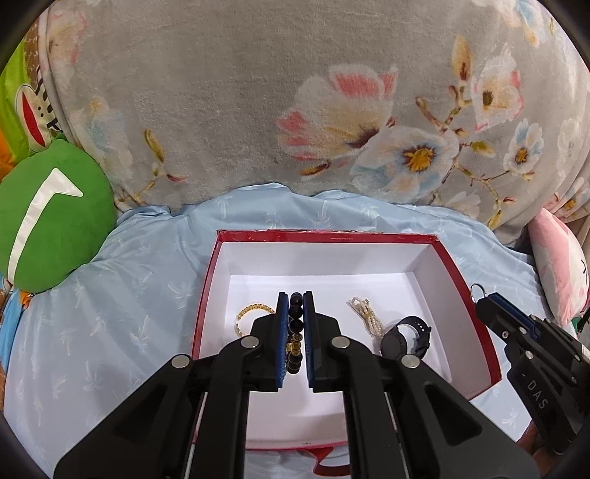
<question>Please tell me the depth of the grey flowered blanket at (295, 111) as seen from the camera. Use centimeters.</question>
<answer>approximately 29.5 cm</answer>
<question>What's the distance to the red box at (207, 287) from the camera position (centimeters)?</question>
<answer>approximately 22.3 cm</answer>
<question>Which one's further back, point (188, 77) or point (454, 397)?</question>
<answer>point (188, 77)</answer>
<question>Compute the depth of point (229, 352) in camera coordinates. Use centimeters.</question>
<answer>approximately 6.5 cm</answer>
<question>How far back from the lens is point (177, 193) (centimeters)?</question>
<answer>approximately 40.7 cm</answer>
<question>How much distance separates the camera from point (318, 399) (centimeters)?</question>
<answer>approximately 21.5 cm</answer>
